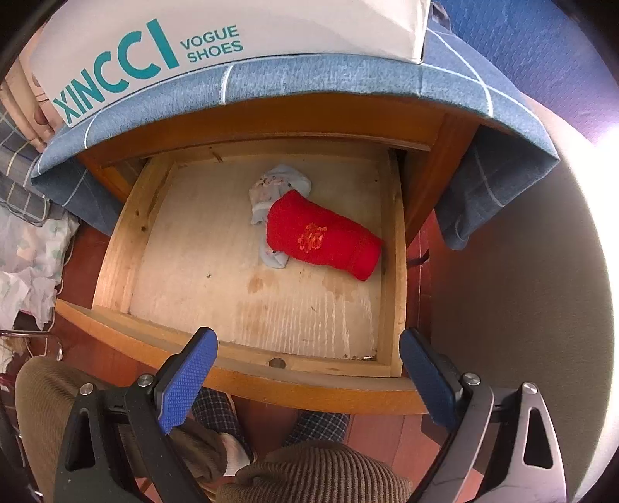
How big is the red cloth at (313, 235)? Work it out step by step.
True size ≈ 13.7 cm
Opposite edges: (269, 212), (374, 267)
Size in pixels = sqrt((374 - 269)^2 + (267 - 212)^2) = 119 px
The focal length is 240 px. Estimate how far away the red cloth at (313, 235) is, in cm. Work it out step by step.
Depth = focal length * true size / size in pixels = 240 * 13.7 / 119 = 27.6 cm
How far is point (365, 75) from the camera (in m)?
0.071
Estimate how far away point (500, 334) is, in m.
0.271
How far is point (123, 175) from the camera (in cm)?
26.5
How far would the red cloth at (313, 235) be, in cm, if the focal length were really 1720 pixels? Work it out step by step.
Depth = focal length * true size / size in pixels = 1720 * 13.7 / 119 = 198.0 cm
